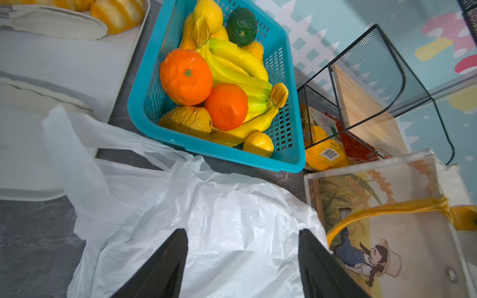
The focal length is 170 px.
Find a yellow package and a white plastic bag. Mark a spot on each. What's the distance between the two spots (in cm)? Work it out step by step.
Yellow package: pixel (325, 155), depth ≈ 36.2 cm
White plastic bag: pixel (242, 218), depth ≈ 23.5 cm
Difference in the image plane ≈ 19.6 cm
Depth difference = 36.2 - 23.5 = 12.7 cm
Straight-line distance = √(difference in the image plane² + depth difference²) = √(19.6² + 12.7²) = 23.4 cm
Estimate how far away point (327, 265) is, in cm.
6.6
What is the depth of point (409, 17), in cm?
42.0
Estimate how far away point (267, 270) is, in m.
0.278
